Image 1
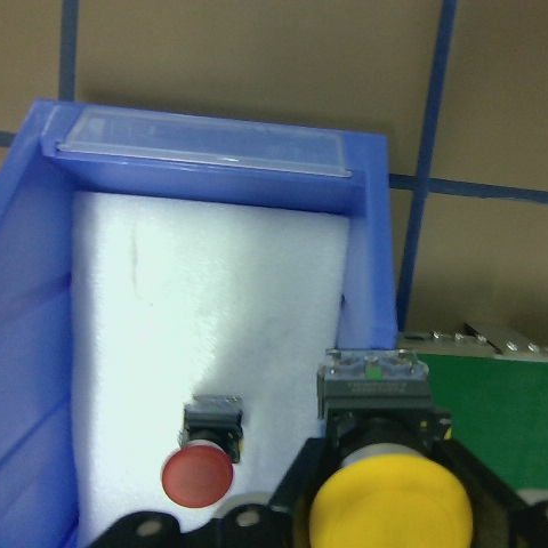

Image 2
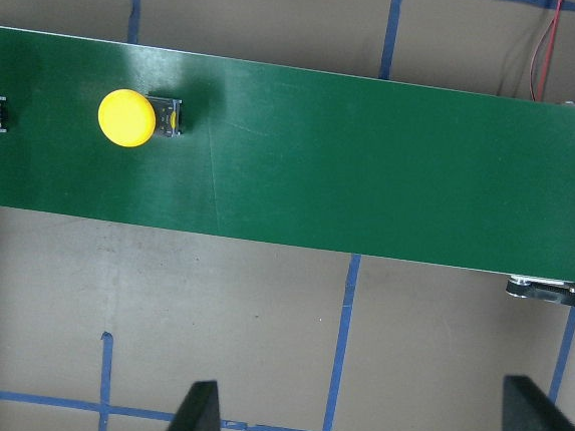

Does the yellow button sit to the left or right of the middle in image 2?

left

